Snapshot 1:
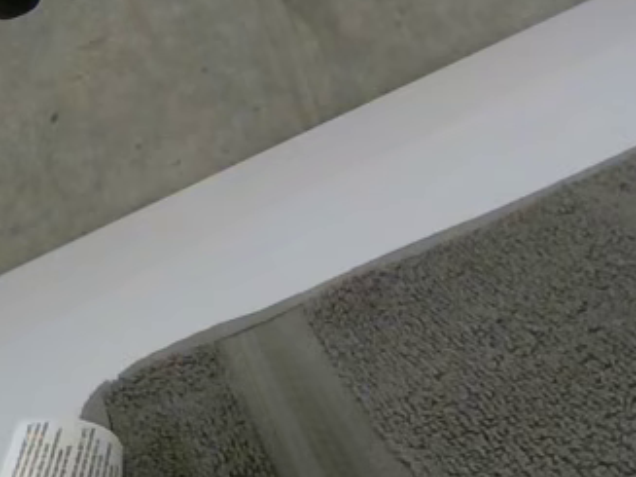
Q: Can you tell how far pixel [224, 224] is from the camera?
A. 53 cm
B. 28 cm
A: A. 53 cm
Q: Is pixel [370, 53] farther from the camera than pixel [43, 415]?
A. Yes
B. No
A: A. Yes
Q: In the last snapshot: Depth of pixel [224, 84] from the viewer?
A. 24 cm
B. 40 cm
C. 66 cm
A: C. 66 cm
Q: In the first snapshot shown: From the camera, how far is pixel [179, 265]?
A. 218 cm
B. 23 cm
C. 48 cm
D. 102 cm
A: C. 48 cm
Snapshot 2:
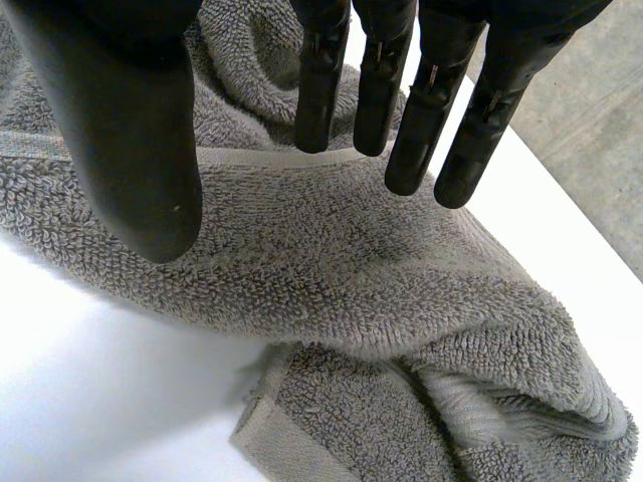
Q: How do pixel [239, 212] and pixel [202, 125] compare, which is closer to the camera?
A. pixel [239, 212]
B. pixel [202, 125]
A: A. pixel [239, 212]
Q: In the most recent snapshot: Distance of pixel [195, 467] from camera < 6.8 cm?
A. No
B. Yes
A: A. No
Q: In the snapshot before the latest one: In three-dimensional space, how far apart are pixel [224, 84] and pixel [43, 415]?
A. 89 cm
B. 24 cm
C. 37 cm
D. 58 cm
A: C. 37 cm
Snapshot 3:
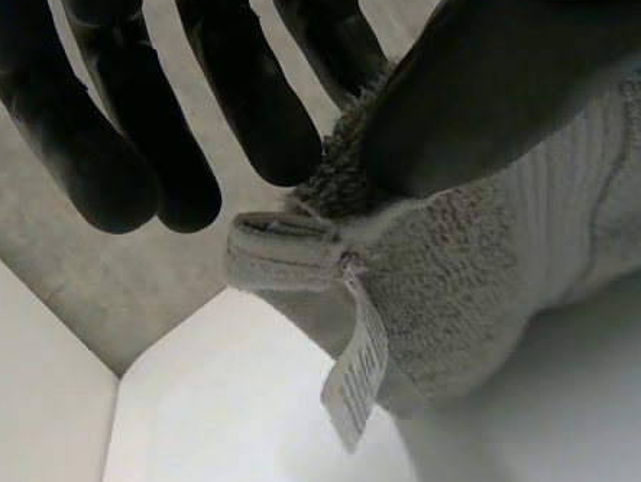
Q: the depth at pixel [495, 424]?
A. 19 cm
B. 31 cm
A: B. 31 cm
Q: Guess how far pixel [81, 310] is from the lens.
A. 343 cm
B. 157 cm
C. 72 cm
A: C. 72 cm
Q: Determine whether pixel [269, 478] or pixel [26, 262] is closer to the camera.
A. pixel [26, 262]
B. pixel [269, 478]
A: B. pixel [269, 478]
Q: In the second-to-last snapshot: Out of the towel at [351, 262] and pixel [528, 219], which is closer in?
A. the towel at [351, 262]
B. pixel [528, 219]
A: A. the towel at [351, 262]
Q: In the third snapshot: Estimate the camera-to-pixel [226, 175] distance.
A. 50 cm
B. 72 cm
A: B. 72 cm
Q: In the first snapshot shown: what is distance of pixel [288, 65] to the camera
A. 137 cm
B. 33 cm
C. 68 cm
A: C. 68 cm
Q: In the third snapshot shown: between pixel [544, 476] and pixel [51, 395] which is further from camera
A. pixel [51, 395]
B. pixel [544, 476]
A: A. pixel [51, 395]
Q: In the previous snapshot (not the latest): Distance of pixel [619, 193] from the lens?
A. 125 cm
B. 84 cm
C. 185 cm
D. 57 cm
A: D. 57 cm
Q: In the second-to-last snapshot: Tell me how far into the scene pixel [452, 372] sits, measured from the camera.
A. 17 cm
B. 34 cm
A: A. 17 cm
